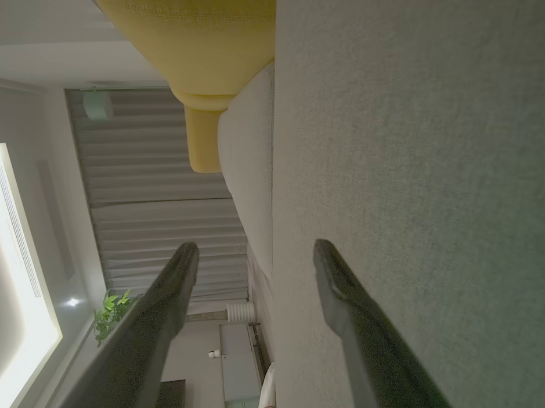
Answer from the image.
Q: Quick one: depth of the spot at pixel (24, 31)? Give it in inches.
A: 59.7 inches.
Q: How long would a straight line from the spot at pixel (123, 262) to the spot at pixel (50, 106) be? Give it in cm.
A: 216.8 centimetres.
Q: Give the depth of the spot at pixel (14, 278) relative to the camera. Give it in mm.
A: 2616 millimetres.
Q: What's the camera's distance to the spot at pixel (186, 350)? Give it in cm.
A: 331.7 centimetres.
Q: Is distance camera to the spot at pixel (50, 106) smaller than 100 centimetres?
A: No.
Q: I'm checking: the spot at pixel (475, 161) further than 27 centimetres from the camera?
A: No.
